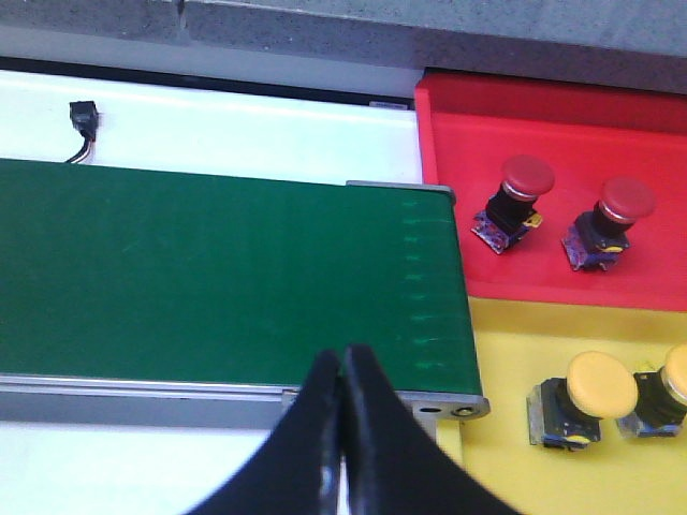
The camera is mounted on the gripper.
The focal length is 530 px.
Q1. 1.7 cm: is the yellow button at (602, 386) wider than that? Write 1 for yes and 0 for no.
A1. 1

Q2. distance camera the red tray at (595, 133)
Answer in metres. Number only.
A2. 0.531

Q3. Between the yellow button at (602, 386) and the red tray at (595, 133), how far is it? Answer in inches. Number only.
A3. 12.9

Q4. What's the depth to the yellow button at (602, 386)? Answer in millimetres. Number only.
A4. 287

